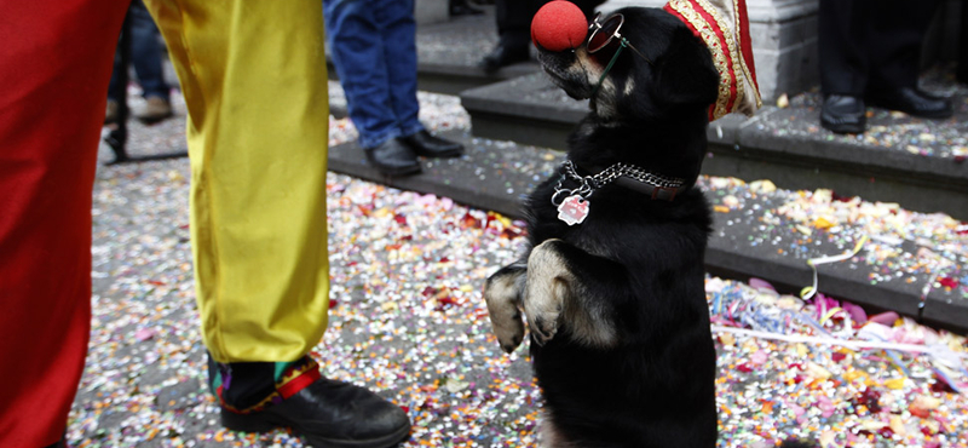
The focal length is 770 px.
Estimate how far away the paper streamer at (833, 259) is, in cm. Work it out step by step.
Edges: (801, 298), (866, 234)
True size: about 31.7 cm
Apparent size = sqrt((866 - 801)^2 + (298 - 234)^2) = 91 px
Depth = focal length * true size / apparent size = 770 * 31.7 / 91 = 268.2 cm
